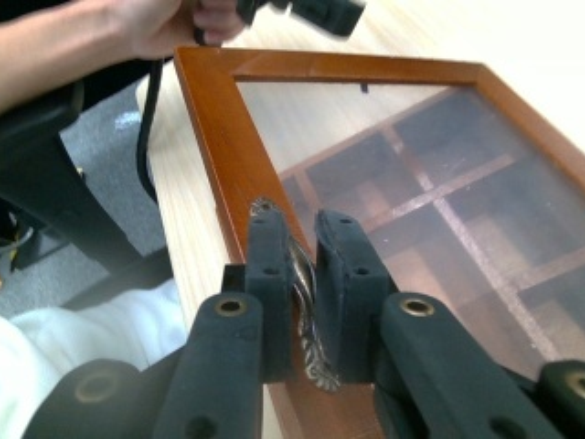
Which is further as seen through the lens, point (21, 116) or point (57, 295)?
point (57, 295)

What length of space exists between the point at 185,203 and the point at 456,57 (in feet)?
0.891

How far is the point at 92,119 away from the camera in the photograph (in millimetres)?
1760

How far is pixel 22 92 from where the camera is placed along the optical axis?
34.2 cm

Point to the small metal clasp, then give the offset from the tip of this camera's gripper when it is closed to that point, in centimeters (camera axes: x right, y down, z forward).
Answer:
(308, 302), offset (0.3, 1.5, -1.1)

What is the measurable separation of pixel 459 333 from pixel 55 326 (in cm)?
41.7

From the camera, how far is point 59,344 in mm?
357

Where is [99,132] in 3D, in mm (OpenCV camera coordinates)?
(-853, -384, 1694)

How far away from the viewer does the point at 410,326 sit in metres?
0.068

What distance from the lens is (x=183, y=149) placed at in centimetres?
40.5

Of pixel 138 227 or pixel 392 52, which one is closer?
pixel 392 52

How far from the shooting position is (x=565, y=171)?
0.264 m

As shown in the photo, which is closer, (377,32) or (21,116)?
(21,116)

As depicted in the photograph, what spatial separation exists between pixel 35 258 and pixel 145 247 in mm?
535

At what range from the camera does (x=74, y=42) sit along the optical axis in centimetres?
32.0

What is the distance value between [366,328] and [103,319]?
0.390 m

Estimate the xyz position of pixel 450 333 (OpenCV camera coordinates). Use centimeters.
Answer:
(2.6, 1.9, 6.6)

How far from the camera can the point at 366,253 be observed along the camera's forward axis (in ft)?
0.290
